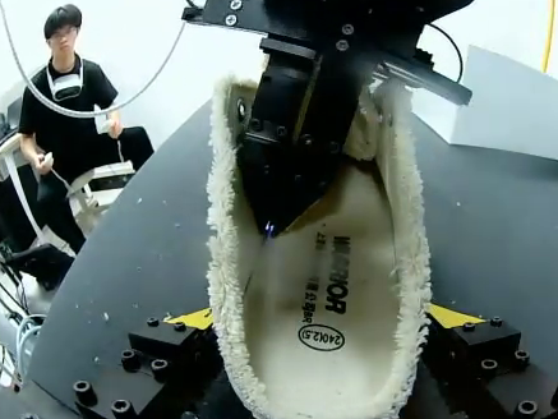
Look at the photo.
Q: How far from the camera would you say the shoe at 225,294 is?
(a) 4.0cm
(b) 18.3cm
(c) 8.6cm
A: (c) 8.6cm
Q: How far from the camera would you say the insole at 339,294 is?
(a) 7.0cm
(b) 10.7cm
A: (b) 10.7cm
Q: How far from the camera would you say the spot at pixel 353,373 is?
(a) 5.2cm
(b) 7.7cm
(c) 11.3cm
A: (b) 7.7cm
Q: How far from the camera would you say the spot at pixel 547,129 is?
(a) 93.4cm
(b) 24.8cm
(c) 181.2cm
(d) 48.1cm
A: (b) 24.8cm
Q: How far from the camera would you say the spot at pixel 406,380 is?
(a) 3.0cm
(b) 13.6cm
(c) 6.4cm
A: (c) 6.4cm
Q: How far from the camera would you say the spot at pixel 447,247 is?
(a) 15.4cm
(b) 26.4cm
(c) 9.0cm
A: (a) 15.4cm
